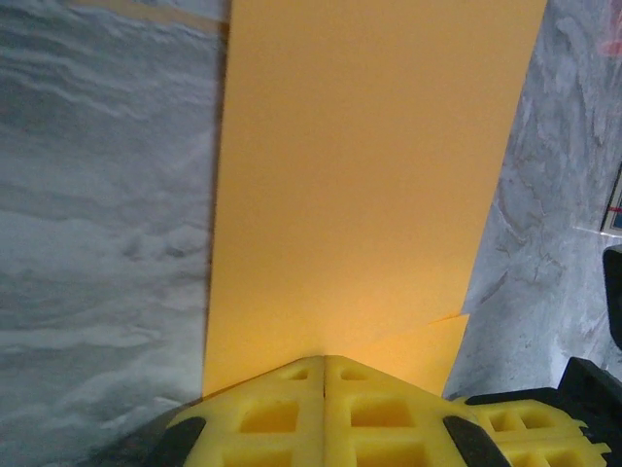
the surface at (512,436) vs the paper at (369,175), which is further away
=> Checking the surface at (512,436) against the paper at (369,175), the farther from the camera turns out to be the surface at (512,436).
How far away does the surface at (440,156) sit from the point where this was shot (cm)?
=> The surface at (440,156) sits 10.6cm from the camera.
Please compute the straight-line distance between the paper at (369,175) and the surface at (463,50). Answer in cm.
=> Measured point to point, the paper at (369,175) and the surface at (463,50) are 4.6cm apart.
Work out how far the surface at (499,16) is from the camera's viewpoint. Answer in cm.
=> The range from the camera to the surface at (499,16) is 10.8cm.
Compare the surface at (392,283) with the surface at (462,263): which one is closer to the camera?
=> The nearer to the camera, of the surface at (392,283) and the surface at (462,263), is the surface at (392,283).
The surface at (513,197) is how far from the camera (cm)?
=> The distance from the camera to the surface at (513,197) is 15.1cm.
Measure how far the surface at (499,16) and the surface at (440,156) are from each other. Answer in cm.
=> The straight-line distance between the surface at (499,16) and the surface at (440,156) is 4.5cm.
